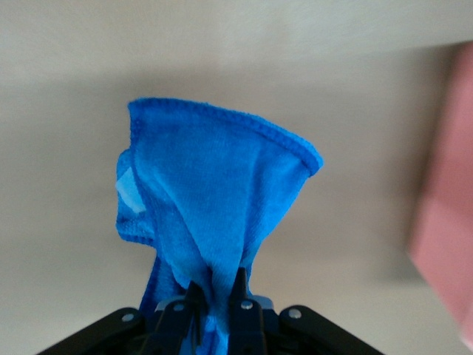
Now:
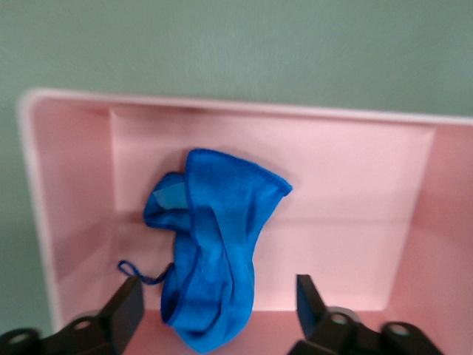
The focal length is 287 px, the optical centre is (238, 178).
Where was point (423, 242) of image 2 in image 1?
out of view
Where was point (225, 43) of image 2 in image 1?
out of view
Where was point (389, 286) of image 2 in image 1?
out of view
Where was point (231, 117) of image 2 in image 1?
out of view
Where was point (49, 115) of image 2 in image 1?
out of view
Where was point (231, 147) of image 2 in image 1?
out of view
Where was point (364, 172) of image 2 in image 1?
out of view
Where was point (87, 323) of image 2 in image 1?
on the gripper
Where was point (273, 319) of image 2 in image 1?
out of view
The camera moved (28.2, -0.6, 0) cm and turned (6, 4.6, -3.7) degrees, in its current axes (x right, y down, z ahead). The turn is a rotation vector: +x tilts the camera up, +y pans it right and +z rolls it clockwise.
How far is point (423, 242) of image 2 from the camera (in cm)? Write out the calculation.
Match in image 1: out of view, so can't triangulate
Estimated depth ≈ 27.6 cm
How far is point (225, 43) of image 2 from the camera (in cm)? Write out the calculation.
Match in image 1: out of view, so can't triangulate
Estimated depth ≈ 23.4 cm
